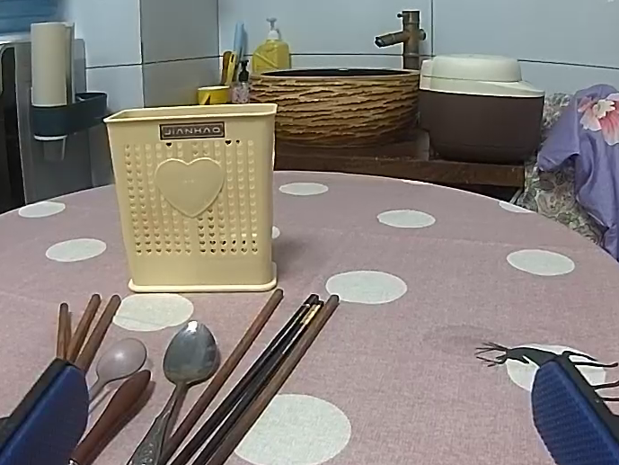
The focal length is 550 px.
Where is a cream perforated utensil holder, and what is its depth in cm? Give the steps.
Position in the image: (190, 169)
Endpoints: (118, 199), (271, 197)
Size in pixels = √((271 − 118)² + (199 − 197)²) = 153 px
Real size ≈ 13.1 cm
Depth = focal length × real size ÷ size in pixels = 550 × 13.1 ÷ 153 = 47.1 cm
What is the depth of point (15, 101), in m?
0.970
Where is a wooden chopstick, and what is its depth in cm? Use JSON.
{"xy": [250, 416], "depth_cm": 30.5}
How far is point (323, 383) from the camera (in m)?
0.343
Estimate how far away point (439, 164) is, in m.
0.973
